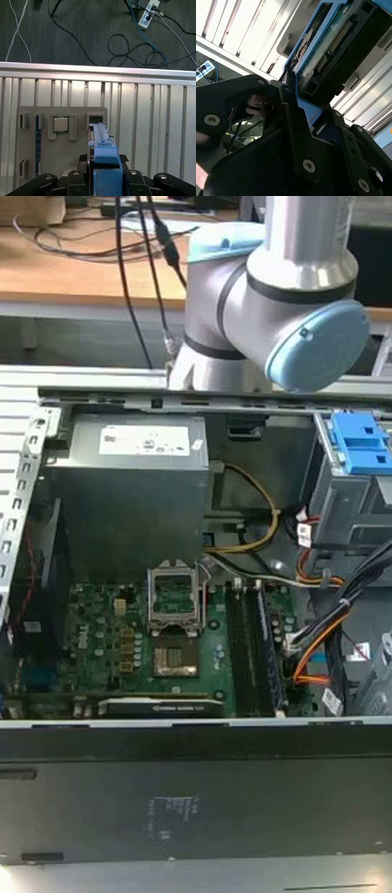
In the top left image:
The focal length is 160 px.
please estimate depth for the chip near (x=61, y=124)
Use inches. Round it. Return JSON.
=> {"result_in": 14}
Which of the surface at (x=115, y=12) and the surface at (x=62, y=159) is at the front, depth-wise? Return JSON.
=> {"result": "surface at (x=62, y=159)"}
what depth is the surface at (x=120, y=96) at
Use inches. Round it. Return JSON.
=> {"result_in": 16}
what's the real distance the surface at (x=115, y=12) to the chip near (x=61, y=124)
Use inches. Round it. Return JSON.
=> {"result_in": 46}
Camera-wise, the surface at (x=128, y=61) or the surface at (x=61, y=98), which is closer? Return JSON.
=> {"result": "surface at (x=61, y=98)"}
What depth would a depth sensor at the camera report for the surface at (x=96, y=59)? Use inches. Round it. Return JSON.
=> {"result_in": 49}
